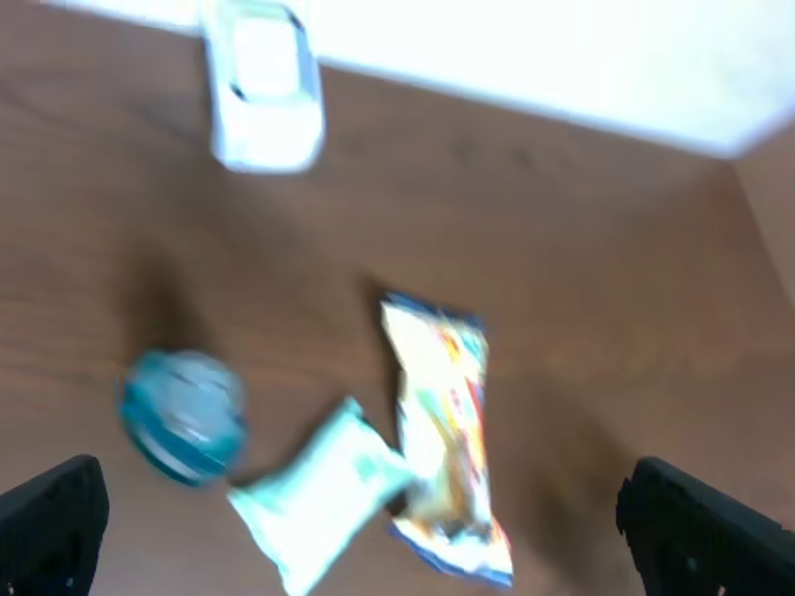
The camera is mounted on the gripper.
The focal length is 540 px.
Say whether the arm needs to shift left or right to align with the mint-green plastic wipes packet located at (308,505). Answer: Left.
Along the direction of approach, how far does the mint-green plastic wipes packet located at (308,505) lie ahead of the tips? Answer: 20.4 cm.
